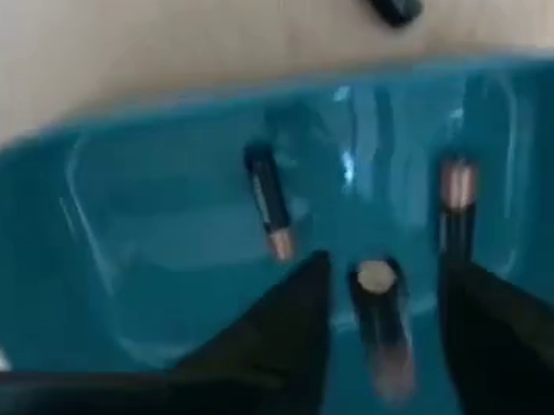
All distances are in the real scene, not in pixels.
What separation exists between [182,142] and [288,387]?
0.434ft

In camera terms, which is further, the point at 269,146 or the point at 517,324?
the point at 269,146

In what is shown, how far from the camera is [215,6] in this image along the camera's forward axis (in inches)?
6.39

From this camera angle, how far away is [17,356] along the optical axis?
15.9 cm

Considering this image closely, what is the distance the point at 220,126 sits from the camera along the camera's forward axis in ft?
0.582

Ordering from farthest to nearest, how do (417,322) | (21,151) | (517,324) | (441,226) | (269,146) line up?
(417,322), (441,226), (269,146), (21,151), (517,324)

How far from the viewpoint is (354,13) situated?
0.167 meters

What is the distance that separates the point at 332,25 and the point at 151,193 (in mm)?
87

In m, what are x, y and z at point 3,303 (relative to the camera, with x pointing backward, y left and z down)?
(-0.153, 0.076, 0.027)

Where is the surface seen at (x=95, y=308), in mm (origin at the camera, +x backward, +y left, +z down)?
(-201, 67, 37)

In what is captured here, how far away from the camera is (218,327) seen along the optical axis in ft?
0.719

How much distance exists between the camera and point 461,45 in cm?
17.6

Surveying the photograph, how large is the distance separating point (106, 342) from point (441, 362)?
13.9 centimetres

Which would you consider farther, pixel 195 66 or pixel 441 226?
pixel 441 226

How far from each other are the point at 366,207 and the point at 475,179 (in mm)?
44

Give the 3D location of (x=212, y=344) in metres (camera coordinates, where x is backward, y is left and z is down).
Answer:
(-0.068, 0.008, 0.018)

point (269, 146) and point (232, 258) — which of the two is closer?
point (269, 146)

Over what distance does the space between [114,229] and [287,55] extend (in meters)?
0.089

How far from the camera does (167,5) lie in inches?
6.34

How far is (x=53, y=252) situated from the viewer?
6.97 inches

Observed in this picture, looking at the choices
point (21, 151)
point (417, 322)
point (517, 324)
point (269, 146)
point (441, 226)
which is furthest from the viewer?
point (417, 322)

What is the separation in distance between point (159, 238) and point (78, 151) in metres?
0.043

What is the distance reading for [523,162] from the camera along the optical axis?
7.38 inches
